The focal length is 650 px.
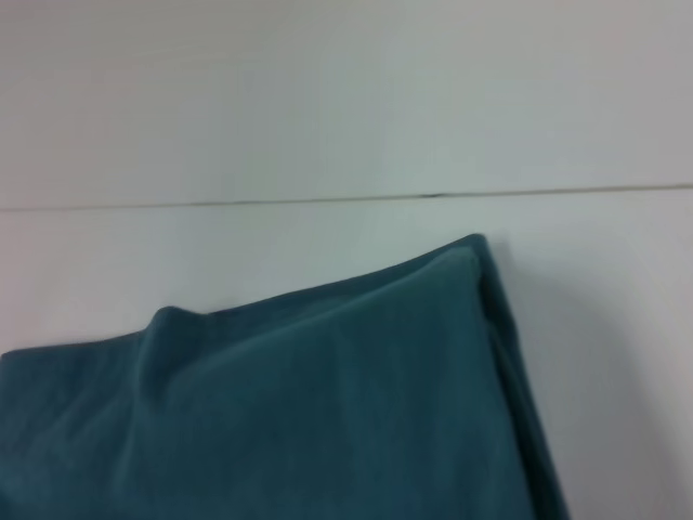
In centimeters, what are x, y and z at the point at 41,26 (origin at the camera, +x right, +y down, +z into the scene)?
(-26.6, -20.3, 56.7)

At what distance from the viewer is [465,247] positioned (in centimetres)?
31.2

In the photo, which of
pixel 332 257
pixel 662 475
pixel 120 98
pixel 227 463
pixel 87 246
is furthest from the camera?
pixel 120 98

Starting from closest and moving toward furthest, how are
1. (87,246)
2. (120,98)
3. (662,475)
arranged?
(662,475), (87,246), (120,98)

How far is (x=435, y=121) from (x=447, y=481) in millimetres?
202

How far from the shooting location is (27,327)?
1.218 ft

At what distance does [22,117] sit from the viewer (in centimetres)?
49.5

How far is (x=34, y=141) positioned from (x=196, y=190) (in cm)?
16.0

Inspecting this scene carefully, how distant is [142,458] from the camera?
0.958ft

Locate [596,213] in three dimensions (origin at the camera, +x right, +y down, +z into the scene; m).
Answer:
(0.113, -0.023, 0.307)

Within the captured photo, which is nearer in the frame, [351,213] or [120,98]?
[351,213]

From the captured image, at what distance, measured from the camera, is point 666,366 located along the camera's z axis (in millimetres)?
260

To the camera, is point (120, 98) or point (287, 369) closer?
point (287, 369)

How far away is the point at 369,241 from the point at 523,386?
0.358 feet

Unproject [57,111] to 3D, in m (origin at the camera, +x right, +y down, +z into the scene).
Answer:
(-0.216, -0.112, 0.485)

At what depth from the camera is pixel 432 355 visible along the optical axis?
0.279 m

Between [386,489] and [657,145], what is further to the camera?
[657,145]

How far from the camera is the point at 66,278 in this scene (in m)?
0.384

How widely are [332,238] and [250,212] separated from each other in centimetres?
5.7

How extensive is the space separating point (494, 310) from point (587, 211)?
2.65 inches

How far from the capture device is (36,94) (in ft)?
1.663

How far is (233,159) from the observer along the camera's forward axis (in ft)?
1.313

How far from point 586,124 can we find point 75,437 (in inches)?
11.59
